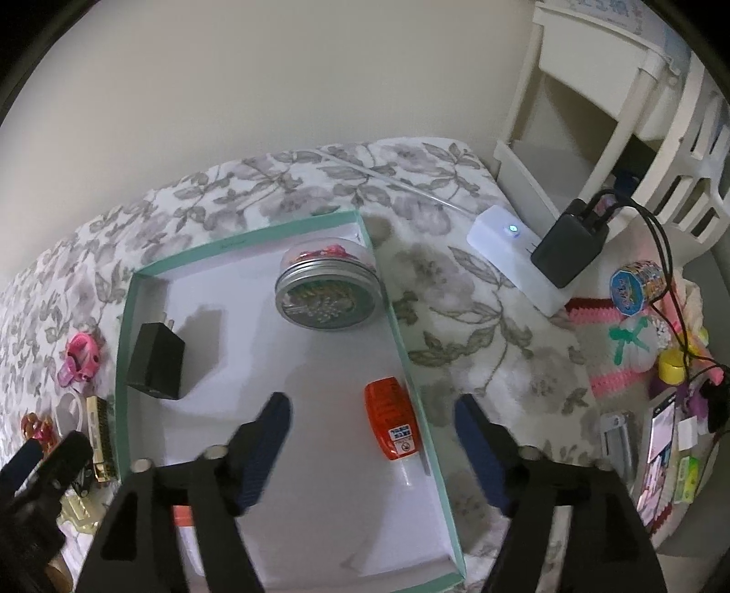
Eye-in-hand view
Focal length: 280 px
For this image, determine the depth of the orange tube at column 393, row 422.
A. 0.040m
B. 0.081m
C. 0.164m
C. 0.164m
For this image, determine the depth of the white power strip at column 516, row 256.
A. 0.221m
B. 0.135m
A. 0.221m
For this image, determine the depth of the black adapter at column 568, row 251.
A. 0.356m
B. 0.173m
B. 0.173m
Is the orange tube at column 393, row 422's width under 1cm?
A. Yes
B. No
B. No
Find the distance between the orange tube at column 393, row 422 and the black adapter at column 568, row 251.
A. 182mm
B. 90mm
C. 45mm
A. 182mm
